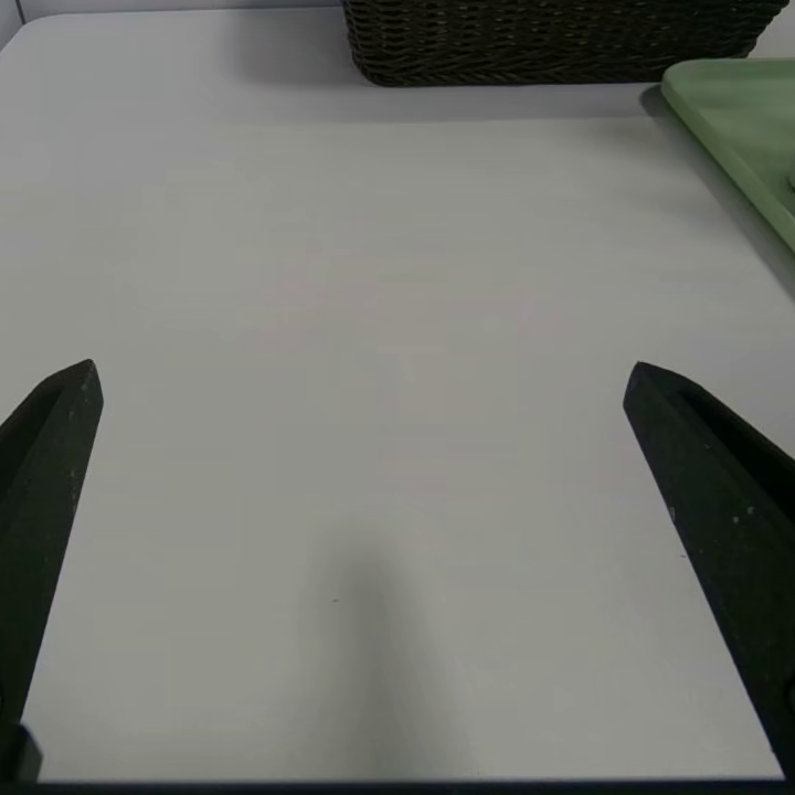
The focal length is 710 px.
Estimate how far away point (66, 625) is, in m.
0.19
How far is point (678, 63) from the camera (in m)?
0.42
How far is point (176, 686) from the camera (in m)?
0.18
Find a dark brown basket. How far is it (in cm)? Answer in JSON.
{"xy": [425, 42], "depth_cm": 41.1}
